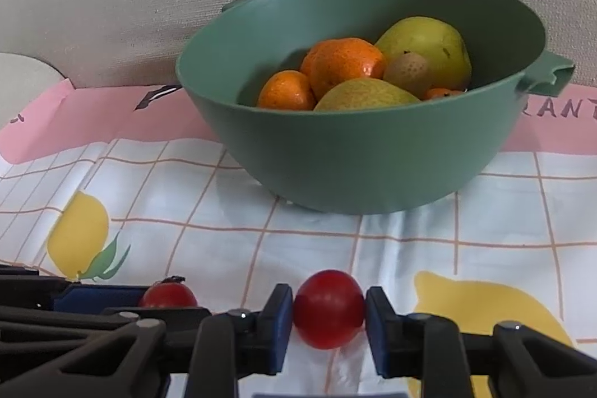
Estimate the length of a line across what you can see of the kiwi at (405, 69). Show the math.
Physical span ≈ 2.6 cm
Opposite edges: (389, 61), (433, 84)
Span in pixels = √((433 - 389)² + (84 - 61)²) = 50 px
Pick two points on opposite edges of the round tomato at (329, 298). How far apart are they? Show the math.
Physical span ≈ 3.0 cm
Opposite edges: (329, 269), (329, 350)
Span in pixels = 350 - 269 = 81 px
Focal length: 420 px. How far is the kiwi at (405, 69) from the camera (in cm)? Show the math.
Distance from the camera = focal length · physical span / span in pixels = 420 · 2.6 / 50 = 21.8 cm
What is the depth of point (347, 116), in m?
0.14
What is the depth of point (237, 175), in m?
0.25
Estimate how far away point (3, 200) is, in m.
0.29
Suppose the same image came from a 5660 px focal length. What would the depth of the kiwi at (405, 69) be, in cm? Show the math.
Distance from the camera = focal length · physical span / span in pixels = 5660 · 2.6 / 50 = 294.3 cm
